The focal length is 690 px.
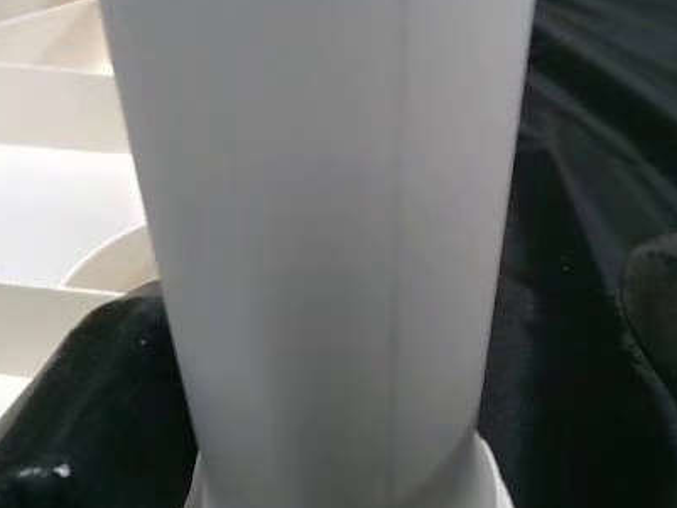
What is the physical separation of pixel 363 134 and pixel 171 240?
22mm

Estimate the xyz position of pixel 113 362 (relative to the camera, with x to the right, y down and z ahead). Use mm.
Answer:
(-23, 11, 72)

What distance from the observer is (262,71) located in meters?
0.053

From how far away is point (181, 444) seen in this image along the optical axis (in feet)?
0.252

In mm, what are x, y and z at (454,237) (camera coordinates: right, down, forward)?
(11, -2, 61)

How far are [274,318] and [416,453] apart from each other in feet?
0.075

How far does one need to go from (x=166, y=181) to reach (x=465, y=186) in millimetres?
26

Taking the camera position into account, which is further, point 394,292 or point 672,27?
point 672,27

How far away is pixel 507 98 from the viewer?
2.34 inches

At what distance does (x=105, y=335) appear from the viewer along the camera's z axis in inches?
2.94

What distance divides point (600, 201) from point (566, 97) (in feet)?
0.332

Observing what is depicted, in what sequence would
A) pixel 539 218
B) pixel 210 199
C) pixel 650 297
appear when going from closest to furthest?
pixel 210 199 → pixel 650 297 → pixel 539 218

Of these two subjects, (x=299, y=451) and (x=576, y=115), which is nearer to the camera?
(x=299, y=451)

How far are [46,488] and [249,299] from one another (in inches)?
0.94

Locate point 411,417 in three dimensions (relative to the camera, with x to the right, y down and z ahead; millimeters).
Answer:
(7, 16, 69)

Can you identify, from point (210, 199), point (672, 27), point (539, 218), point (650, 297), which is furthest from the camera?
point (672, 27)

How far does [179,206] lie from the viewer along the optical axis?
61 millimetres

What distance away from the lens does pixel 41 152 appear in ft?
0.808

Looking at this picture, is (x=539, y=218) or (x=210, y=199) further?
(x=539, y=218)

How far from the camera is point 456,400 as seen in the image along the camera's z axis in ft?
0.236

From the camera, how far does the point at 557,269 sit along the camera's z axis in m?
0.224

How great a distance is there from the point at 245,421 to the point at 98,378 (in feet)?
0.050

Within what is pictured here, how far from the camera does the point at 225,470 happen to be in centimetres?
7.6
